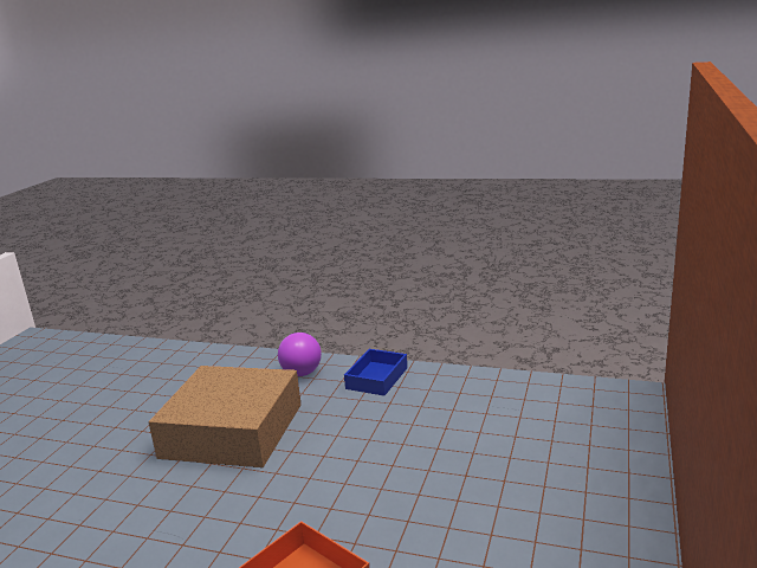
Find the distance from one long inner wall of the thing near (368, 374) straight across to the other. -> 58 millimeters
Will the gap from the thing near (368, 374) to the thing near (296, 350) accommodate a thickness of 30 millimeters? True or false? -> True
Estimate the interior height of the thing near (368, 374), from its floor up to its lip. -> 21 millimeters
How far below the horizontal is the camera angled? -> 22°
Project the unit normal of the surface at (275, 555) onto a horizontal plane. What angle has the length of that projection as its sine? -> 90°
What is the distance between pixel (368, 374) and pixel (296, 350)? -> 115 millimeters
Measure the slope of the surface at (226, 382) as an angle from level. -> 0°
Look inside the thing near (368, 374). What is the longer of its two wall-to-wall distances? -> 80 millimeters
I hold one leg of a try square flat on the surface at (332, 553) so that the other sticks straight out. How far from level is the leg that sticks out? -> 1°
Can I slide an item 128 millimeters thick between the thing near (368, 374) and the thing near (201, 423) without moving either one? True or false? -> False
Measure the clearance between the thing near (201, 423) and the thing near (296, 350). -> 56 millimeters
